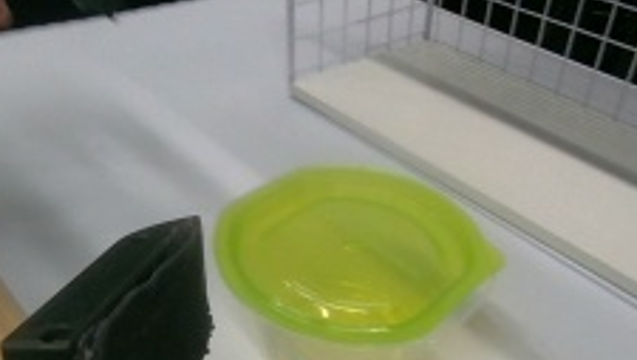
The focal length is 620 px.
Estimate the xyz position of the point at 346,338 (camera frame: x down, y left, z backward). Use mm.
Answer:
(53, -10, -201)

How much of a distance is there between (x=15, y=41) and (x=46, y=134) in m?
0.168

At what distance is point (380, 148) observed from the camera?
1.366ft

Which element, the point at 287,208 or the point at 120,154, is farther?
the point at 120,154

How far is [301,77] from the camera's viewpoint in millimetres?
507

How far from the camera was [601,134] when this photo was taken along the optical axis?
417 mm

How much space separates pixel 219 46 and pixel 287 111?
132 mm

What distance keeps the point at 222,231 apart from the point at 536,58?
41.4 cm

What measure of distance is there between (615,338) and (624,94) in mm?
284

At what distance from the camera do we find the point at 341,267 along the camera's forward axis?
24.5 centimetres

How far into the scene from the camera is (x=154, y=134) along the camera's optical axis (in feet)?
1.409

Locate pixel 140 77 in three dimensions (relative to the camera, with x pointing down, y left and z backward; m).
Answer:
(-0.078, 0.136, -0.499)

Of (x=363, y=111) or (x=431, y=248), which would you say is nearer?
(x=431, y=248)

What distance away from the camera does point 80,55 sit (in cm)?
53.0

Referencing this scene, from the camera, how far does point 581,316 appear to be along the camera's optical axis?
293mm

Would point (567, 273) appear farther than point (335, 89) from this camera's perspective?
No

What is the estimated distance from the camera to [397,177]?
0.281m

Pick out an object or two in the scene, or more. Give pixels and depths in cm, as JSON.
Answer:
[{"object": "cup", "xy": [349, 273], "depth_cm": 24.2}]
